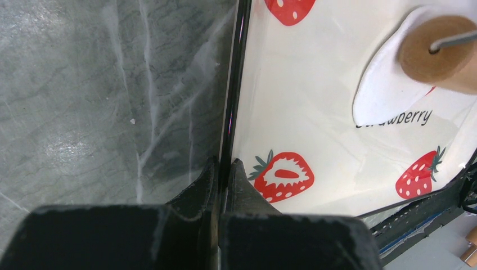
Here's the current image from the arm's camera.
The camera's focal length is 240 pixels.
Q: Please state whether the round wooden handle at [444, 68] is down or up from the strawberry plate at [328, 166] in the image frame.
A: up
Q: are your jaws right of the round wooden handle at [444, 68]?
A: no
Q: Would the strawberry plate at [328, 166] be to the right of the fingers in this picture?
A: yes
